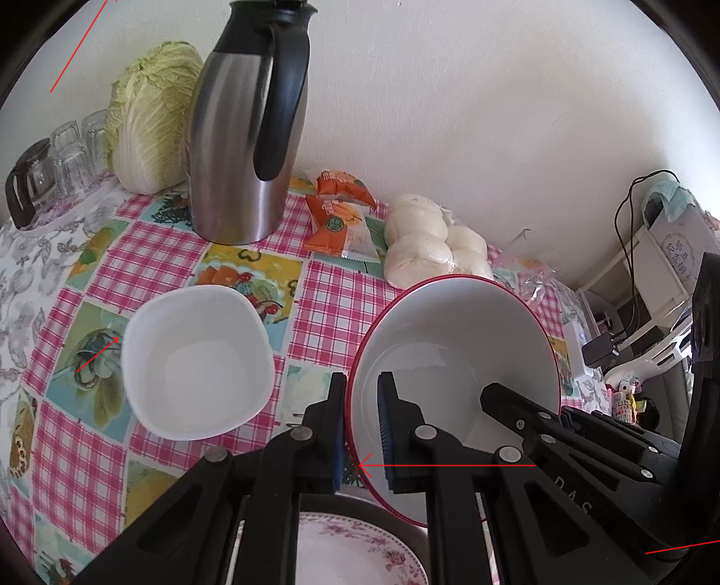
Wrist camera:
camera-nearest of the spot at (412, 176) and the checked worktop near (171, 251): the checked worktop near (171, 251)
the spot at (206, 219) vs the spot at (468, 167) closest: the spot at (206, 219)
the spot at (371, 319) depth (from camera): 11.7 inches
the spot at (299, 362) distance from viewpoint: 9.7 inches
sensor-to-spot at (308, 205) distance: 13.2 inches
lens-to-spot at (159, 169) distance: 9.6 inches
